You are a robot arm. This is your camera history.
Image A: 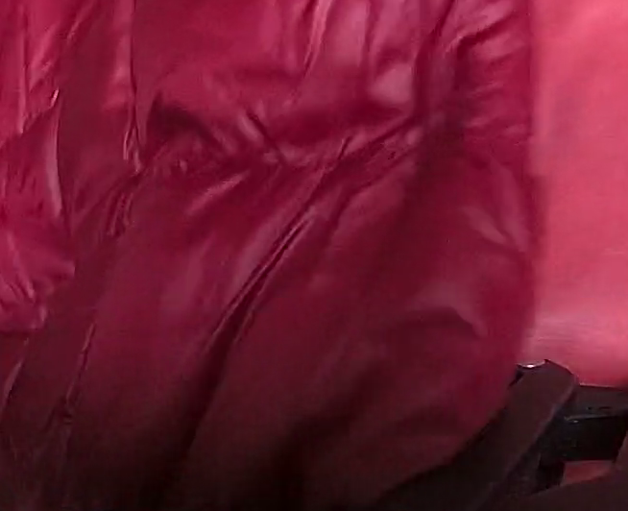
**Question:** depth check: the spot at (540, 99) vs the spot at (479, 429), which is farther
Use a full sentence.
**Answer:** Of the spot at (540, 99) and the spot at (479, 429), the more remote from the camera is the spot at (540, 99).

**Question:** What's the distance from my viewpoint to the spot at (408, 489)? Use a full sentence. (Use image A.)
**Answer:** The camera depth at the spot at (408, 489) is 7.0 cm.

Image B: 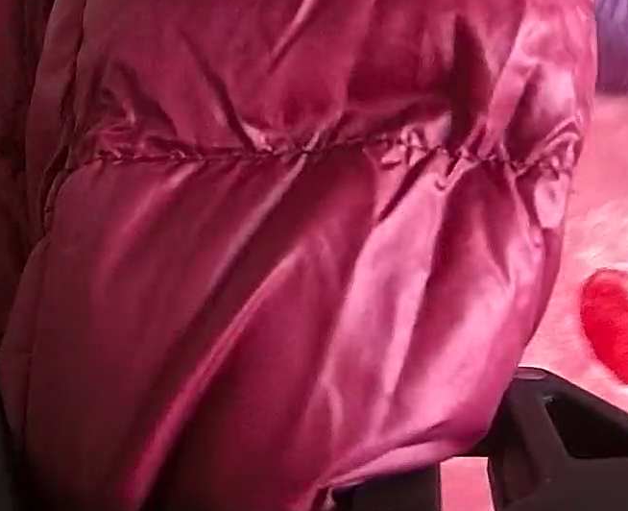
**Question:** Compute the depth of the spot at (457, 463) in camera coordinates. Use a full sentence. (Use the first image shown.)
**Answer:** Along the camera's viewing axis, the spot at (457, 463) is 7.6 cm out.

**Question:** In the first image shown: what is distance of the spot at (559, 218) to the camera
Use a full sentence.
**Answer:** The depth of the spot at (559, 218) is 13.4 cm.

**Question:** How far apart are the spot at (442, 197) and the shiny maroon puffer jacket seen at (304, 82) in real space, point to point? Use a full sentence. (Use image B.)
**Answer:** The actual distance between the spot at (442, 197) and the shiny maroon puffer jacket seen at (304, 82) is close to 2.0 cm.

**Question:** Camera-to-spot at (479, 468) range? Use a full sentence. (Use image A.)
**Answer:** The camera sees the spot at (479, 468) at a depth of 7.5 cm.

